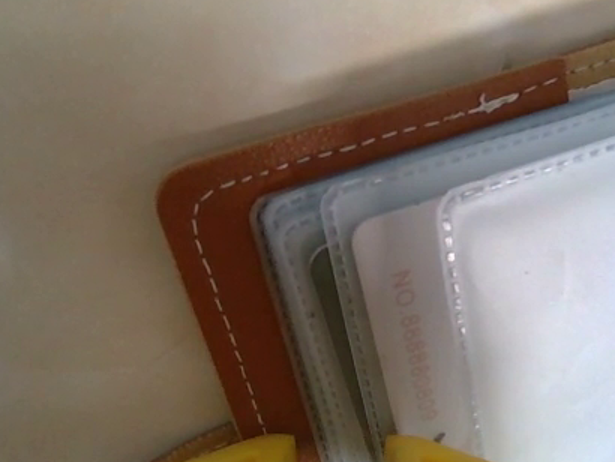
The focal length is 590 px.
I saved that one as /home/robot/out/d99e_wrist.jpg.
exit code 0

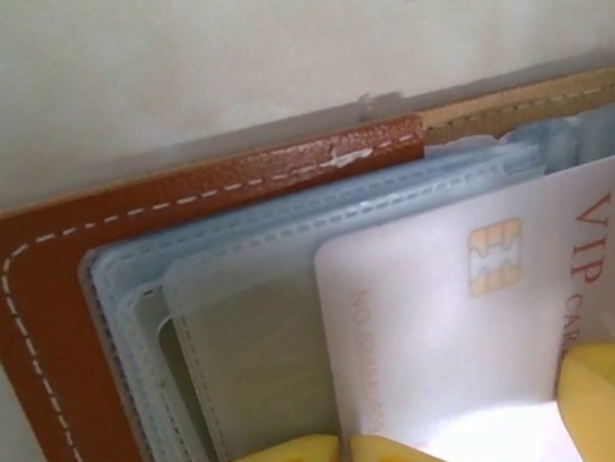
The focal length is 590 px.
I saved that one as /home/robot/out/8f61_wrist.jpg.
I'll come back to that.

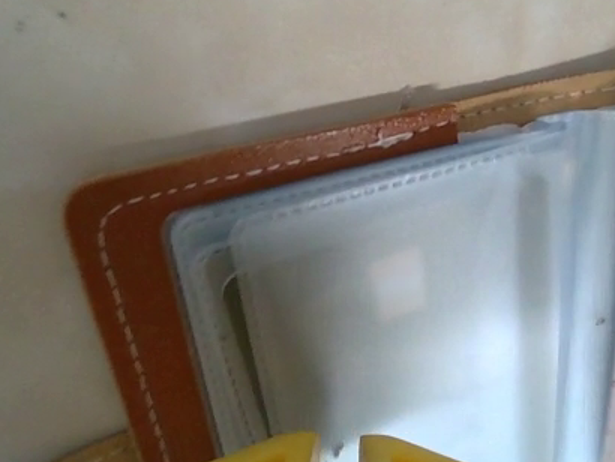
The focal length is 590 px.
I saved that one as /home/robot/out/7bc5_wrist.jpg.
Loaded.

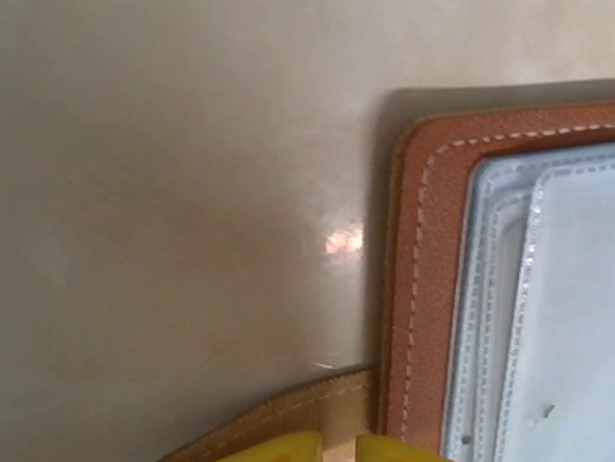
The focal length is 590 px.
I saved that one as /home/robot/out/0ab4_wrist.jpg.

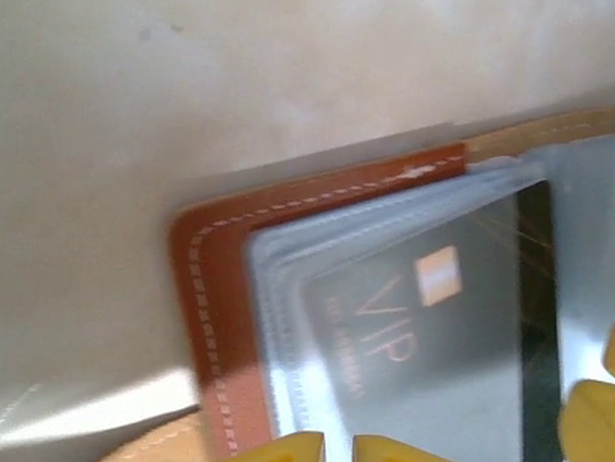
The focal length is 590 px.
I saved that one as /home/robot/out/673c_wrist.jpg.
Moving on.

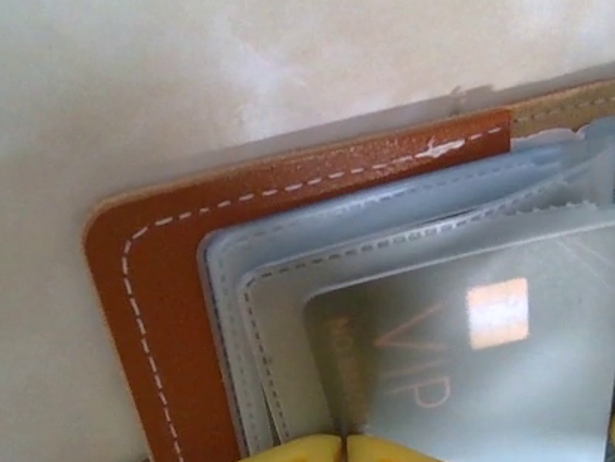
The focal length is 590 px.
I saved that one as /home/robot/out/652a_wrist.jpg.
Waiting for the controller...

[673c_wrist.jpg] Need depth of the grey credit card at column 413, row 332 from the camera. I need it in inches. 4.6 inches.
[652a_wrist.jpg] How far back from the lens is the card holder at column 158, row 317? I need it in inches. 2.8 inches.
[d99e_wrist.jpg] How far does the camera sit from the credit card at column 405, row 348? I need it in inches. 3.2 inches.
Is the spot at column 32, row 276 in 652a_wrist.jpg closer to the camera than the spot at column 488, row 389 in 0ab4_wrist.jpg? Yes.
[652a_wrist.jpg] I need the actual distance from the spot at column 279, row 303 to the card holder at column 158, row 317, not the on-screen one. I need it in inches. 0.6 inches.
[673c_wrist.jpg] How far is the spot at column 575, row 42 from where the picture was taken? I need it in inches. 4.7 inches.
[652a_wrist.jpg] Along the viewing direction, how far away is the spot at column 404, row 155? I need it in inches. 2.9 inches.
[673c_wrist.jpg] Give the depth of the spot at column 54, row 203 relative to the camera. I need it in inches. 3.5 inches.
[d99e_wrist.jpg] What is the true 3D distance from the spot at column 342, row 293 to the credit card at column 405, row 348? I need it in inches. 0.5 inches.
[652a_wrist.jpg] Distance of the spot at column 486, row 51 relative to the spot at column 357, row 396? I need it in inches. 2.0 inches.
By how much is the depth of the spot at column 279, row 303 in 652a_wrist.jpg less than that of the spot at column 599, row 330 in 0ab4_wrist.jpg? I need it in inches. 1.0 inches.
